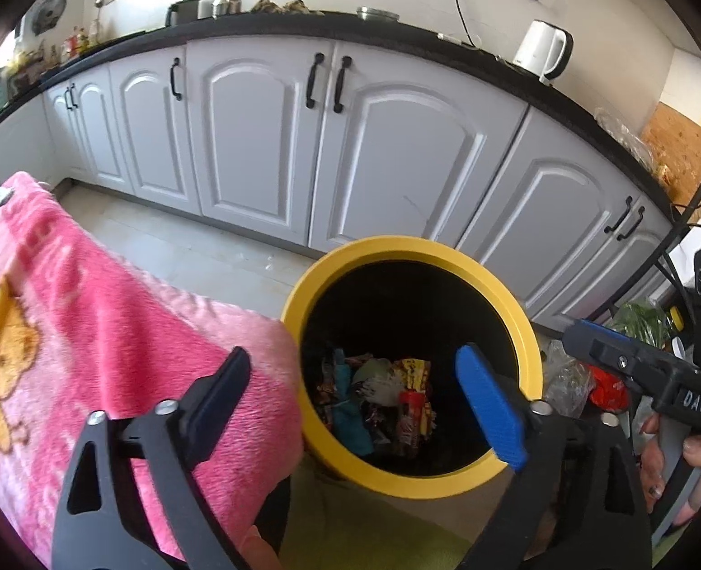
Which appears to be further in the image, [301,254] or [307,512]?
[301,254]

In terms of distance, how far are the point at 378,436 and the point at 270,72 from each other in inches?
27.92

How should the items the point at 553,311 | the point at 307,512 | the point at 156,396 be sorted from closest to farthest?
the point at 156,396 → the point at 307,512 → the point at 553,311

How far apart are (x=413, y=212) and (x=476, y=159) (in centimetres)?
20.5

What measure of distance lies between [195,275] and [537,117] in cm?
103.6

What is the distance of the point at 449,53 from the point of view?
1.102 feet

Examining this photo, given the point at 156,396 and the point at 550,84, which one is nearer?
the point at 156,396

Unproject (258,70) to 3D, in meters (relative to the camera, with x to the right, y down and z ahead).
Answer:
(-0.200, -0.463, 0.448)

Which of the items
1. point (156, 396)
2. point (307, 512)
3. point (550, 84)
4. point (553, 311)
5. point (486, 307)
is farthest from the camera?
point (553, 311)

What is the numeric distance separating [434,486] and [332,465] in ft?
0.263

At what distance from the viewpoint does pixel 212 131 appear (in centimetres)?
59.0

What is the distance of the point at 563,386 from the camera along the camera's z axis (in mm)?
657

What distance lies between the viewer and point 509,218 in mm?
576

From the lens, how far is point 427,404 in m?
0.362

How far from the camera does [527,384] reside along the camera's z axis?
233mm

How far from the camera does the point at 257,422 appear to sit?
5.29 inches

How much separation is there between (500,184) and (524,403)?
0.586 meters

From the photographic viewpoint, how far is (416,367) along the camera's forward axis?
40.4 centimetres

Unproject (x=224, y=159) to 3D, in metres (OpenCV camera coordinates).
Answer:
(-0.349, -0.343, 0.657)

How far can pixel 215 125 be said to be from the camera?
1.884 feet

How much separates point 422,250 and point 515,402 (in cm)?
25.8

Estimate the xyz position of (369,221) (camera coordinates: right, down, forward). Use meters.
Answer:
(0.049, -0.163, 0.708)

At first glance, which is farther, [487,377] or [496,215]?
[496,215]
